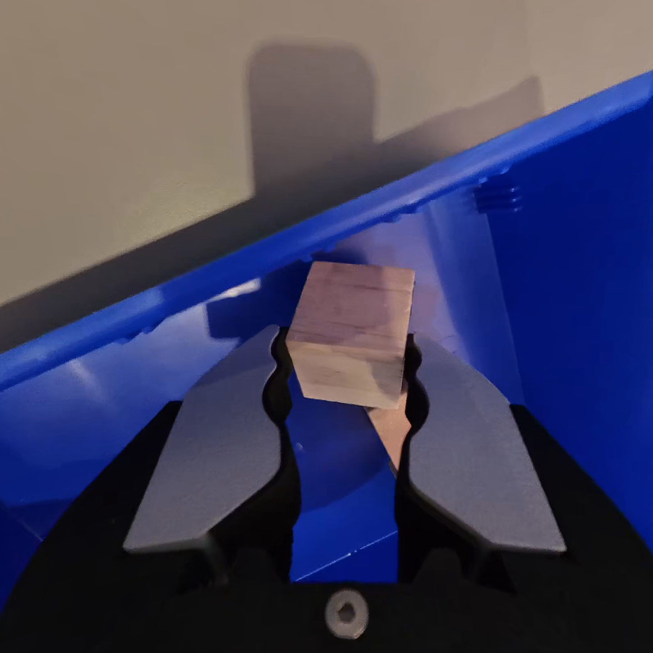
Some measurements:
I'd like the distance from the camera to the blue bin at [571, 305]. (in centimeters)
Looks like 13.9 centimeters.
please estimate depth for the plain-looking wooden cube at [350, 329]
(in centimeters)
That's 11.8 centimeters.
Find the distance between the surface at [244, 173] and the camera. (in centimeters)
About 15.1 centimeters from the camera.
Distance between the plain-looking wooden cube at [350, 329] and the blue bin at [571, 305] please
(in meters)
Roughly 0.093 meters.
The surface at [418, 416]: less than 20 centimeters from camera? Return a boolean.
True
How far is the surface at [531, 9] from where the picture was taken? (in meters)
Roughly 0.150 meters from the viewpoint.
